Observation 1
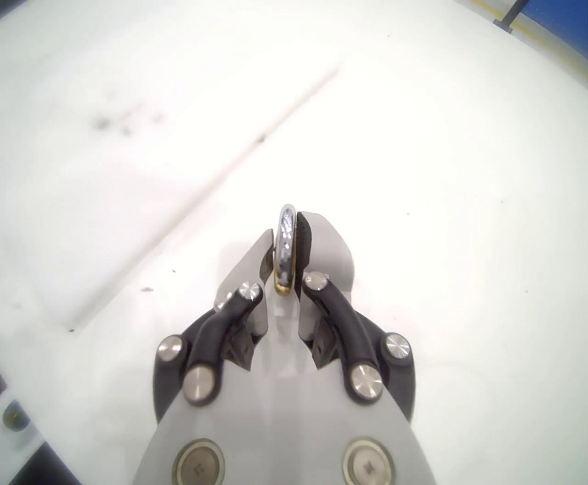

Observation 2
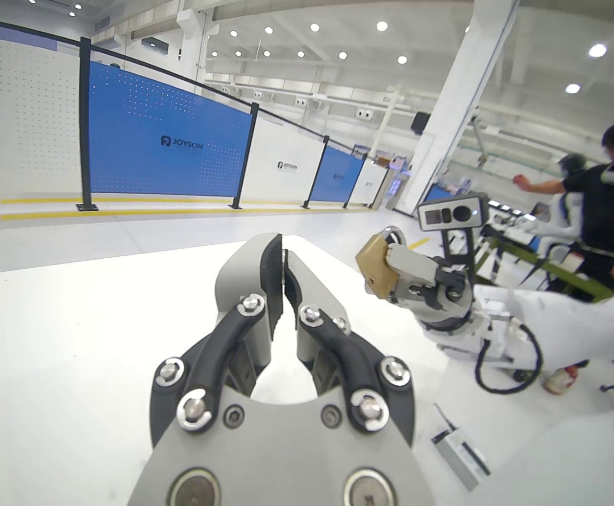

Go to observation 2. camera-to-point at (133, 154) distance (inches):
71.1
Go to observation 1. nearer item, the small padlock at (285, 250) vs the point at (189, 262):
small padlock at (285, 250)
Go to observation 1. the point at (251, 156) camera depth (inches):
7.0
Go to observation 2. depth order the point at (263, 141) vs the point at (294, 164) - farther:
point at (294, 164)
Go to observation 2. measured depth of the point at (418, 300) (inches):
8.7
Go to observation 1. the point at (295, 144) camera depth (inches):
7.1
